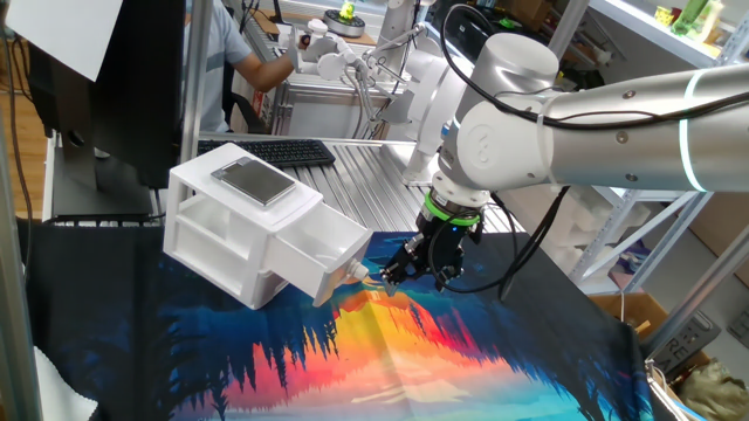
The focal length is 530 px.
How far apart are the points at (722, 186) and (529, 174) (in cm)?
16.4
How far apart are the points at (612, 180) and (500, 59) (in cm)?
24.2
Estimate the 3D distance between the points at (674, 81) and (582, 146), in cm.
8.6
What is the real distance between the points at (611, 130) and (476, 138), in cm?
14.3
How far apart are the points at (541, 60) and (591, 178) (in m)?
0.207
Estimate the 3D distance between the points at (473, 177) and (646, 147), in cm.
18.6
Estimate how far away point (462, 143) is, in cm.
57.6
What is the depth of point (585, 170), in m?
0.481
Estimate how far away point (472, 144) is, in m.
0.565
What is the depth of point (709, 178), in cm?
40.8
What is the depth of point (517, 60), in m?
0.630
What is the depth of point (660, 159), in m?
0.424
